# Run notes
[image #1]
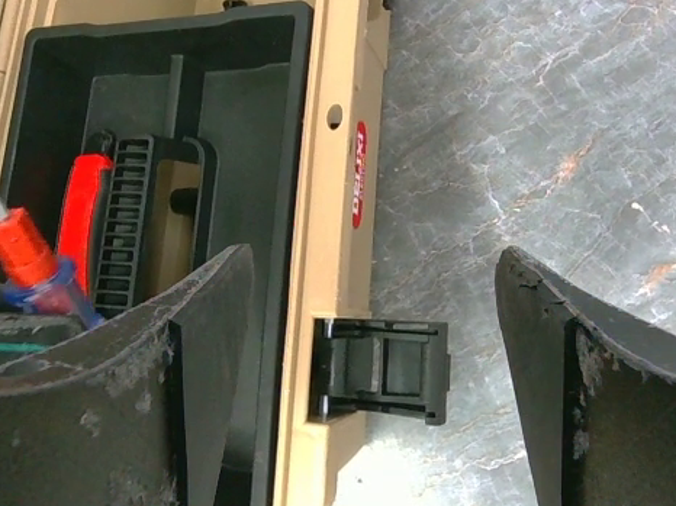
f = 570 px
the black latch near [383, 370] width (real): 5 centimetres.
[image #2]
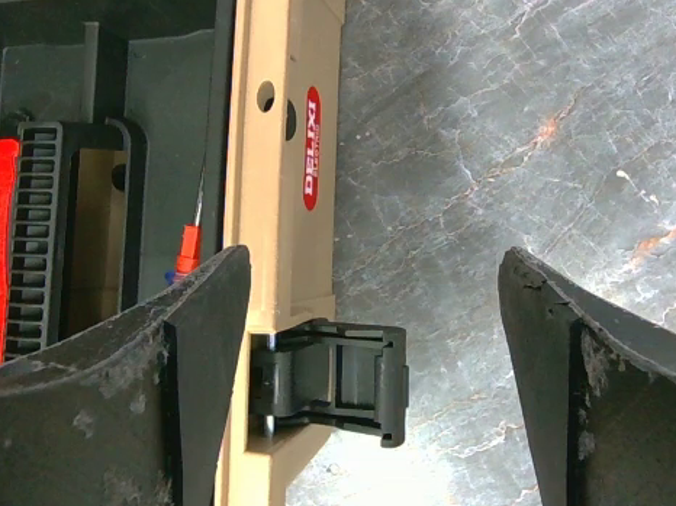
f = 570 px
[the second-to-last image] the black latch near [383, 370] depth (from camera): 31 centimetres.
